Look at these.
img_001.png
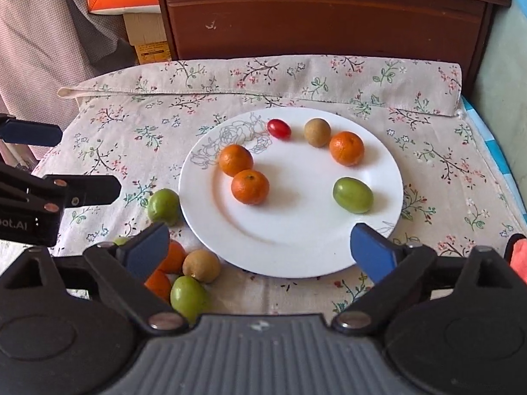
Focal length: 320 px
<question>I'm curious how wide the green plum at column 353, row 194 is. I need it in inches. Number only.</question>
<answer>1.4</answer>
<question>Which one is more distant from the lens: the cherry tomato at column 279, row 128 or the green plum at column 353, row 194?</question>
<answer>cherry tomato</answer>
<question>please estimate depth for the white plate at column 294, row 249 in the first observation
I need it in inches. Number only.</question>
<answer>9.3</answer>
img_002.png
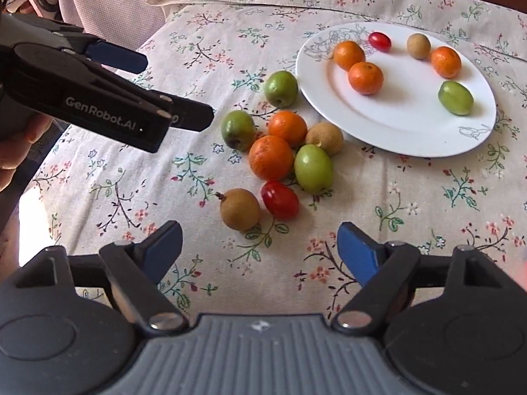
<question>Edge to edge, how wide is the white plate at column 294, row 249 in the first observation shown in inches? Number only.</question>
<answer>7.9</answer>
